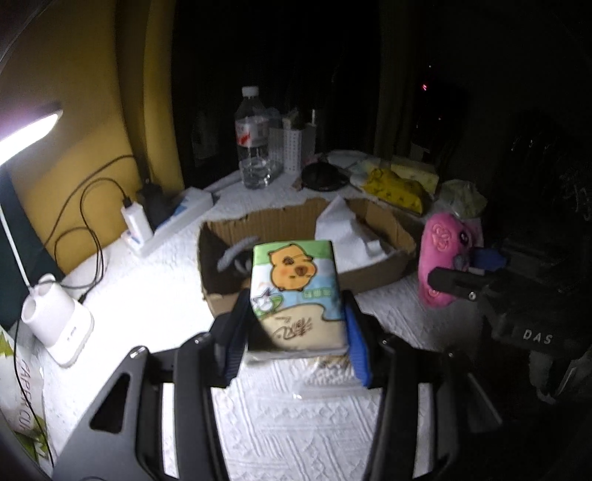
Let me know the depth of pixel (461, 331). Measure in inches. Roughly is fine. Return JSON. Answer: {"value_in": 9}
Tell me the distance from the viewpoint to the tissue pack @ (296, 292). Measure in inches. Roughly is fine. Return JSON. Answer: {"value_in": 4}
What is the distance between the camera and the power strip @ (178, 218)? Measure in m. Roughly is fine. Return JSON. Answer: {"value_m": 0.36}
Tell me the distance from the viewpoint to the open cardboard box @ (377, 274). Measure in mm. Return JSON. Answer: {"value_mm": 261}
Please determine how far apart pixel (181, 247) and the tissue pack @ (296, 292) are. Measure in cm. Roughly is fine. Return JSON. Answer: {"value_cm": 30}
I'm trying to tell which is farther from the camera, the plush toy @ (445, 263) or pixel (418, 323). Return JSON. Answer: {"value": "pixel (418, 323)"}
